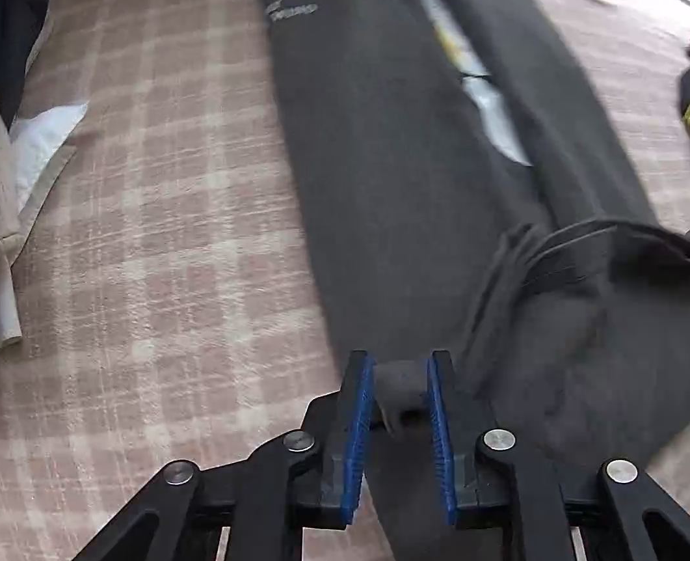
Q: How far away does the long dark grey garment at <410, 156> sit from the point where this was shot (mm)? Just the number.
A: 203
Q: how far is point <175, 71> from the long dark grey garment at <410, 156> in real life
[mm] Just the number.
A: 153
Q: Any idea how far the loose hump at <605, 338> is from point <208, 381> (mm)? Just the number.
A: 206
Q: Where along the depth axis is point <238, 368>, counting from the camera (mm)? Just the number.
A: 167
Q: Distance of the pink plaid bed cover at <149, 208> from the lens (mm)? Just the number.
A: 180
Q: depth of point <208, 381>
[mm] Just the number.
A: 164
